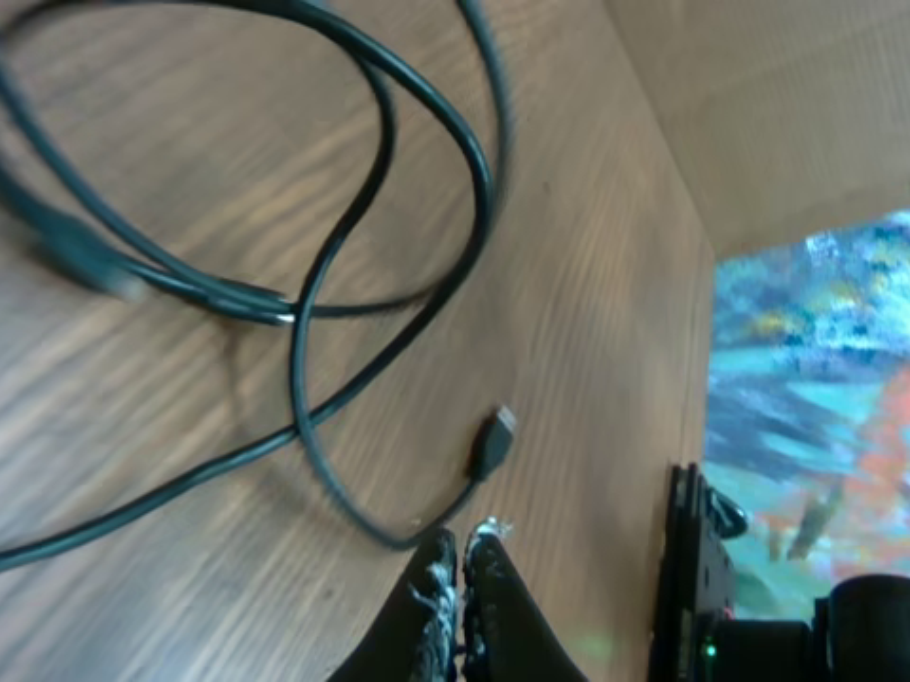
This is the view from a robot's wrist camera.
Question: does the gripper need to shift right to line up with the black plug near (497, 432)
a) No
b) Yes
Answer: b) Yes

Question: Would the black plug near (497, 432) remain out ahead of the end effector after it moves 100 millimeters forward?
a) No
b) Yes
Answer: b) Yes

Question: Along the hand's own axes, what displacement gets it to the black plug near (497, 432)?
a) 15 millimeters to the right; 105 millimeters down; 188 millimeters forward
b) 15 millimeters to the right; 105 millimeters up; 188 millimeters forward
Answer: a) 15 millimeters to the right; 105 millimeters down; 188 millimeters forward

